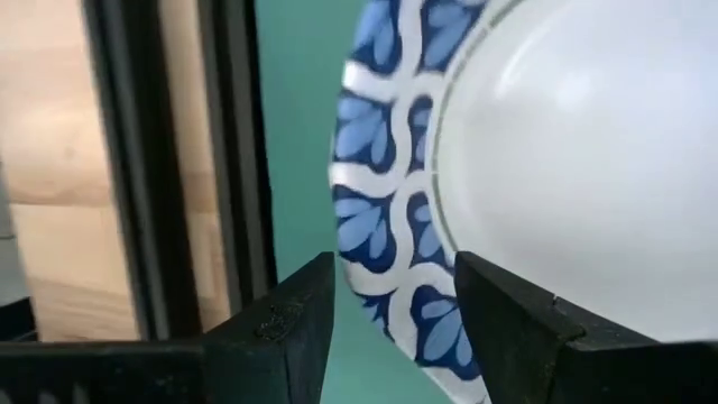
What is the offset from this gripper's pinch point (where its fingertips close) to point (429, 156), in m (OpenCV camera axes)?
(0.014, -0.036, 0.021)

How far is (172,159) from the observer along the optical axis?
16.5cm

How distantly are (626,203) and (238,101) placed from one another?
0.488 ft

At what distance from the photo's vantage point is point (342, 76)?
0.457ft

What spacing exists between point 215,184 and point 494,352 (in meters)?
0.13

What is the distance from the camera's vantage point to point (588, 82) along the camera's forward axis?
0.391ft

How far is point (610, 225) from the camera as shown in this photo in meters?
0.13

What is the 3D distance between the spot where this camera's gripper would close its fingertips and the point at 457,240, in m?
0.04

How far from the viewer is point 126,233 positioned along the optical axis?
16.6cm

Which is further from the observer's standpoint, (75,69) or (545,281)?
(75,69)

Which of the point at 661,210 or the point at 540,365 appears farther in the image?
the point at 661,210

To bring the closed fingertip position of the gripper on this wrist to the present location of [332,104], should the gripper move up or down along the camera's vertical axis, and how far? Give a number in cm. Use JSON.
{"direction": "up", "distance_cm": 5.8}

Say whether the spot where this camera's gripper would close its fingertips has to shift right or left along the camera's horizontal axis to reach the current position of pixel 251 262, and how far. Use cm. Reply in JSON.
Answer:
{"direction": "left", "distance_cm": 6.0}

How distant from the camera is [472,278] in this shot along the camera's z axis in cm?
9.3

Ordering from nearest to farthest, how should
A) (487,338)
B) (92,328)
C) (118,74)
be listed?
1. (487,338)
2. (118,74)
3. (92,328)

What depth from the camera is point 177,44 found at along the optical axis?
0.16m

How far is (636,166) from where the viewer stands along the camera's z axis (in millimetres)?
120

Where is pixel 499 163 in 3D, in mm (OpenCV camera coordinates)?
(50, -15, 132)

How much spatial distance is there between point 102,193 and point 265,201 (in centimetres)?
9.9

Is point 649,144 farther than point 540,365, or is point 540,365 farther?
point 649,144

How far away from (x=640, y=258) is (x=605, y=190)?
0.03 meters

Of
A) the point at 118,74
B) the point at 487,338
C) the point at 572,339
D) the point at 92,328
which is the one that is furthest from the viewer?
the point at 92,328

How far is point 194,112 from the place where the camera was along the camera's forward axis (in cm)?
16.0

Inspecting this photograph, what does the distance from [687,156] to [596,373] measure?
103mm

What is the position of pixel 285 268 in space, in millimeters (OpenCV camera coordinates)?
(-35, 29, 165)

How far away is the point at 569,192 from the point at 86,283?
24.9 cm

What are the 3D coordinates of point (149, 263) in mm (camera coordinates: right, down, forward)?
(-99, 27, 168)
